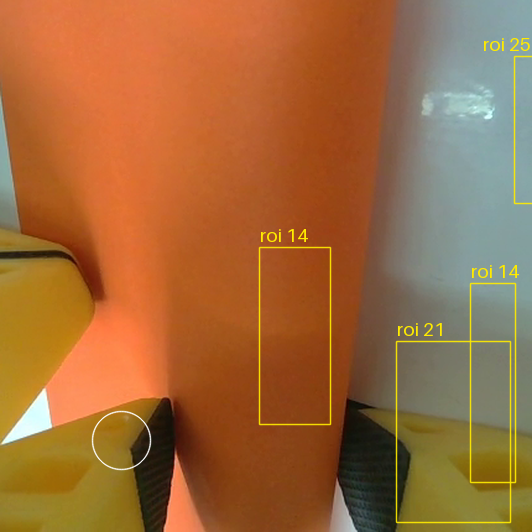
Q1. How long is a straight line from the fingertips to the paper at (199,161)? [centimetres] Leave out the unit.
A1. 5.2

